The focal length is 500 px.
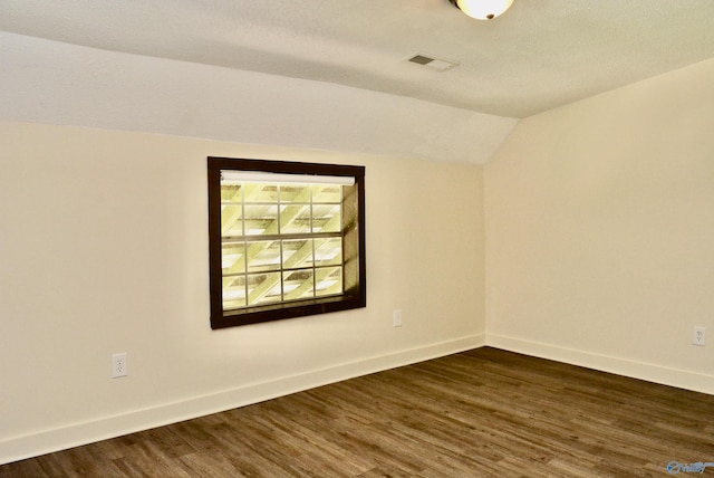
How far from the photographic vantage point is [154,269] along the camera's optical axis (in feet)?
9.84

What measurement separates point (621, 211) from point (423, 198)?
154 cm

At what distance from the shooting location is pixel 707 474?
89.5 inches

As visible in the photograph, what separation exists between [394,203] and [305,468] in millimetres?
2294

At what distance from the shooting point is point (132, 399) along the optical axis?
2.90m

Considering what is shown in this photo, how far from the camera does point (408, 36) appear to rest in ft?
8.24

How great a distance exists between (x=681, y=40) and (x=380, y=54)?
1.68 metres

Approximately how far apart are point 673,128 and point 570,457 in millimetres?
2383

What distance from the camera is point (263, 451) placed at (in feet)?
8.54

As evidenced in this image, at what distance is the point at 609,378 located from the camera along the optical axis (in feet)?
12.2

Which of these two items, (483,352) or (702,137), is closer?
(702,137)

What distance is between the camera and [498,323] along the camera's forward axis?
15.6 ft

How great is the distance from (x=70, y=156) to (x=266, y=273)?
57.8 inches

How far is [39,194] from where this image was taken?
2.64 metres

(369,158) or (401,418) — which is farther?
(369,158)

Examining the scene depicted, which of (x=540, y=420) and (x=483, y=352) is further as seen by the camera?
(x=483, y=352)

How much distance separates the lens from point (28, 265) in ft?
8.58

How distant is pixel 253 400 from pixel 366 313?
43.7 inches

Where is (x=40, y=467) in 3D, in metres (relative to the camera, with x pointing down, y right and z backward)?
(1.12, -1.56, -2.47)

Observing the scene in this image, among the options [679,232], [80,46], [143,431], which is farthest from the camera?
[679,232]

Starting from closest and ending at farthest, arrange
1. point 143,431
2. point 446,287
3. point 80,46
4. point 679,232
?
point 80,46 → point 143,431 → point 679,232 → point 446,287

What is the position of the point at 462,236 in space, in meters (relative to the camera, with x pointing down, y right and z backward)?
(-0.03, 0.98, -4.64)

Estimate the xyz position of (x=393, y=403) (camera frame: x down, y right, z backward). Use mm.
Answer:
(1079, 238, -3283)
